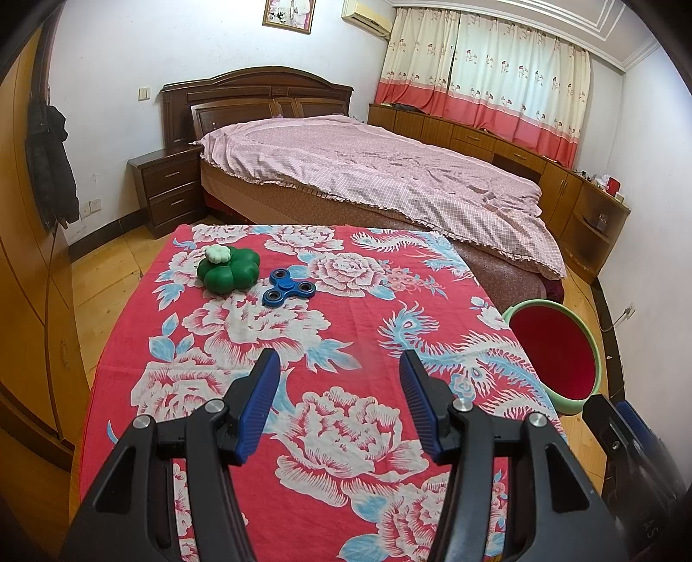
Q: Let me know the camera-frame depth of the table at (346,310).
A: 0.342 m
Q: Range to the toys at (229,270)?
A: 0.337 m
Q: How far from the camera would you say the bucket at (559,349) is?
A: 0.421 m
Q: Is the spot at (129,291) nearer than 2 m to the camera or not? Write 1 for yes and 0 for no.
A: 1
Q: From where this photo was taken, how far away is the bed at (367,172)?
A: 0.995 m
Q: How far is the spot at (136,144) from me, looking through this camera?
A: 1.184 m
